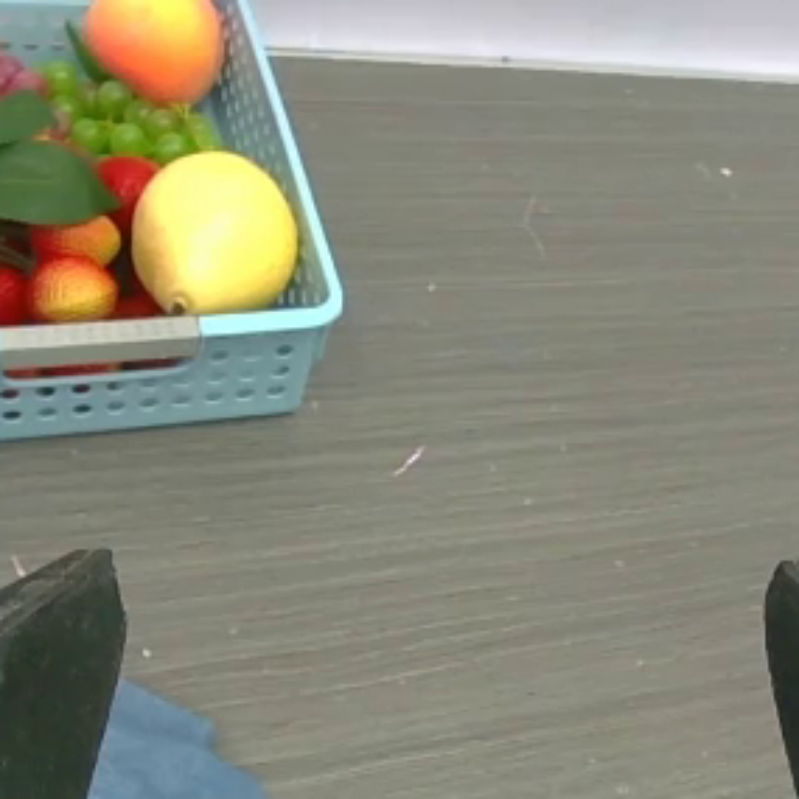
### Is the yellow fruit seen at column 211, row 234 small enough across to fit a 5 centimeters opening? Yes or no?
No

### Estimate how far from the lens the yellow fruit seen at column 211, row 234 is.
~0.471 meters

